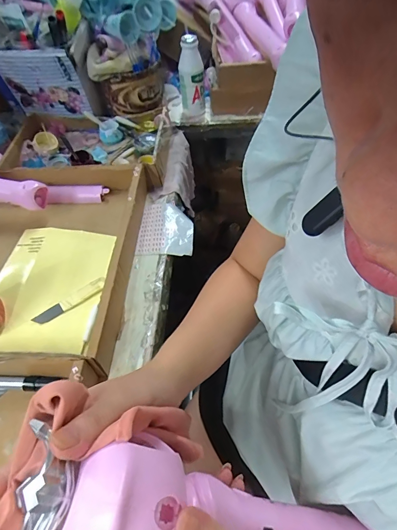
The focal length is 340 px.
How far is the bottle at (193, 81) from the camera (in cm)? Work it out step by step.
Opposite edges: (190, 33), (192, 117)
Physical size across the view ≈ 17.3 cm
Size in pixels = √((192 − 190)² + (117 − 33)²) = 84 px
Distance from the camera = focal length × physical size ÷ size in pixels = 340 × 17.3 ÷ 84 = 70.0 cm
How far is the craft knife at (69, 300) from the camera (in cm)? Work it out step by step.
Opposite edges: (36, 323), (104, 281)
Physical size across the view ≈ 11.0 cm
Size in pixels = √((104 − 36)² + (323 − 281)²) = 80 px
Distance from the camera = focal length × physical size ÷ size in pixels = 340 × 11.0 ÷ 80 = 46.8 cm
